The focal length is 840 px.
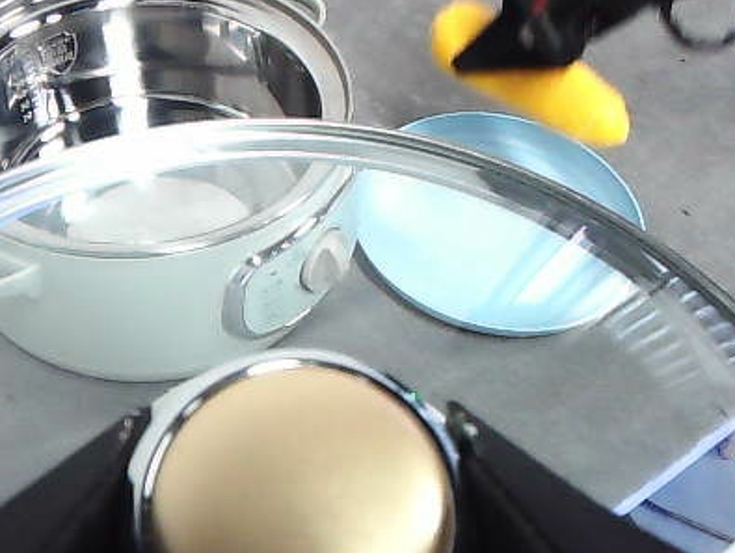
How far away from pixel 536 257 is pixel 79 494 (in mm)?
509

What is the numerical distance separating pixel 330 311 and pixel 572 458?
0.556 feet

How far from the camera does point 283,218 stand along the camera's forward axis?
0.42 meters

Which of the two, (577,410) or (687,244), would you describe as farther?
(687,244)

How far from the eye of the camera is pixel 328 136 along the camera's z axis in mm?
178

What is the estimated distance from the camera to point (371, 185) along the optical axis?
610 millimetres

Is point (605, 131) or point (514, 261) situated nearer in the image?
point (605, 131)

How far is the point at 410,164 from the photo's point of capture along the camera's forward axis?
0.18 m

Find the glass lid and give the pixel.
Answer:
(581, 233)

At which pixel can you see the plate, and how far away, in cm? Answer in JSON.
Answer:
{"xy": [488, 242], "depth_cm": 58.7}

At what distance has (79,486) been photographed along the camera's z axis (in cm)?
10.0

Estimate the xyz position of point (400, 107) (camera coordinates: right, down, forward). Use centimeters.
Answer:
(2.7, -13.6, 67.8)

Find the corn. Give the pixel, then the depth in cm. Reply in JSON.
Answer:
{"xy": [534, 92], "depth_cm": 49.9}

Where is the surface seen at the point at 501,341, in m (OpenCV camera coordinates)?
(0.085, 0.041, 0.547)

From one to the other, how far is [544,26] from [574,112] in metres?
0.06

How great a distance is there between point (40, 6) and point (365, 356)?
0.970 ft

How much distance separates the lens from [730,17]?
0.79 metres

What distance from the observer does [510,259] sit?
58.0 centimetres

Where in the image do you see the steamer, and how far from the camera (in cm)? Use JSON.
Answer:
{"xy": [136, 149], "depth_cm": 16.6}

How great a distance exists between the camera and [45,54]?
51.5 centimetres
